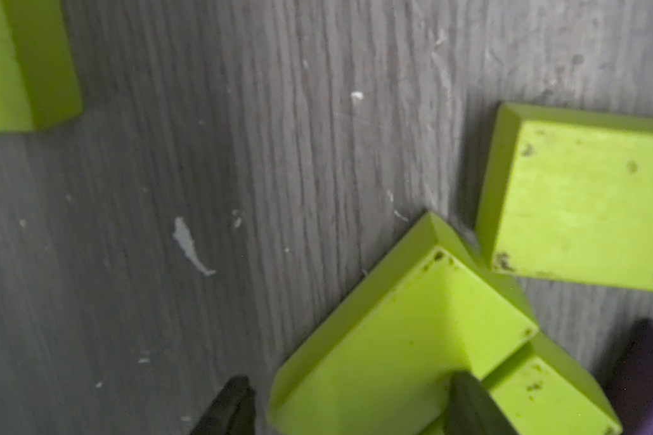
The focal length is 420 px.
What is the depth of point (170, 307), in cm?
11.0
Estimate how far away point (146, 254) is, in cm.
10.6
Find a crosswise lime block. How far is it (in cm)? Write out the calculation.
Pixel: (432, 318)
Edge pixels: (341, 304), (446, 402)
Apparent span = sqrt((446 - 341)^2 + (402 - 304)^2) = 144 px
True span: about 3.1 cm
Depth = focal length * true span / apparent span = 420 * 3.1 / 144 = 9.0 cm
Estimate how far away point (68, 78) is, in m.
0.09
